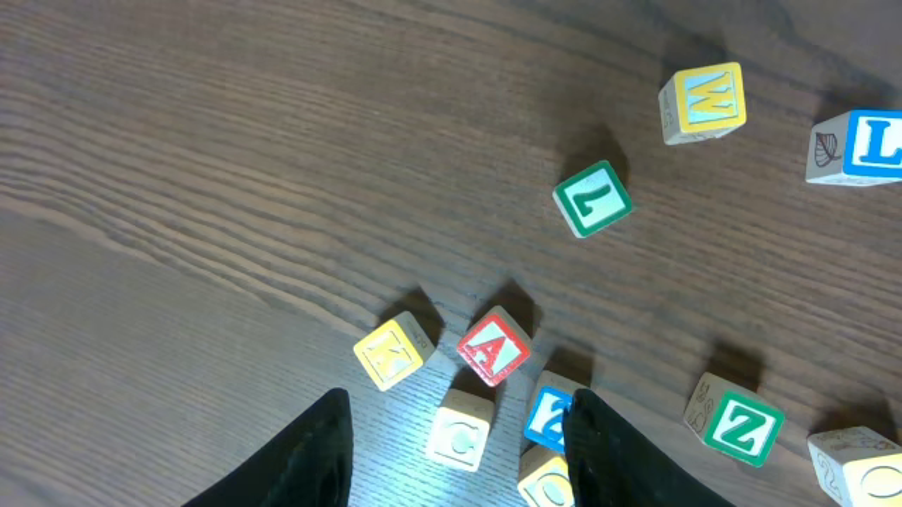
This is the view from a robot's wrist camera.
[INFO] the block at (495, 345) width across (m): 0.03
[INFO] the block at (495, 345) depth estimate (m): 0.24
